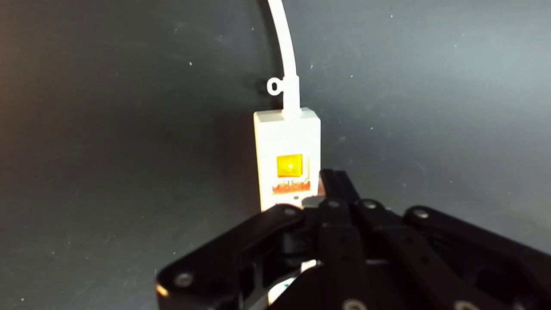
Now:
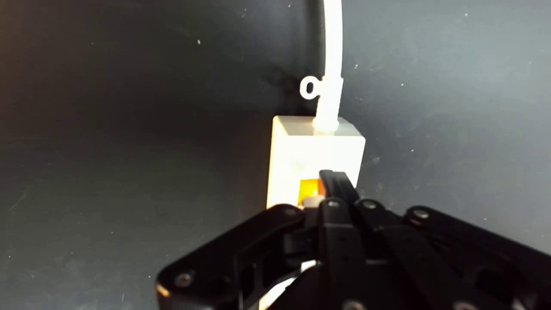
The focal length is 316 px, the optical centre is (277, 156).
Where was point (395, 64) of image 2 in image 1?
[343, 61]
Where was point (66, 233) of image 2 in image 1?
[108, 220]
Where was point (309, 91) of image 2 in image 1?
[274, 89]
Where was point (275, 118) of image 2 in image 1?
[255, 113]
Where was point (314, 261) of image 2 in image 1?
moved
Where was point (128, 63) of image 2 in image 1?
[143, 85]
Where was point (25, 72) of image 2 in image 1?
[73, 100]
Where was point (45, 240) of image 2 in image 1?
[94, 226]
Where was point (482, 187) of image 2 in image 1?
[441, 154]
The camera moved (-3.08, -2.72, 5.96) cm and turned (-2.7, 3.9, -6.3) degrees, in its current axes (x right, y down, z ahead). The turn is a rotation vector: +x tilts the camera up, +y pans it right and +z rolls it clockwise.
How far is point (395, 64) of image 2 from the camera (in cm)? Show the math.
In image 1: (343, 61)
Lens distortion: small
With the camera's turn undone = (343, 61) rotated by (2.7, -3.9, 6.3) degrees = (332, 53)
Shift in x = 332 - 395 = -63 px
Pixels from centre = 332 - 277 = 55 px
Depth = (focal length * move right - pixels from centre * move ahead) / shift = (316 * (-3.08) - 55 * 5.96) / (-63) = (-973.28 - 327.8) / (-63) = -1301.08 / (-63) = 20.7 cm
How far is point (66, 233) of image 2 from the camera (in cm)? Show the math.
In image 1: (108, 220)
Lens distortion: small
With the camera's turn undone = (108, 220) rotated by (2.7, -3.9, 6.3) degrees = (75, 186)
Shift in y = 186 - 233 = -47 px
Pixels from centre = 186 - 156 = 30 px
Depth = (focal length * move down - pixels from centre * move ahead) / shift = (316 * (-2.72) - 30 * 5.96) / (-47) = (-859.52 - 178.8) / (-47) = -1038.32 / (-47) = 22.1 cm
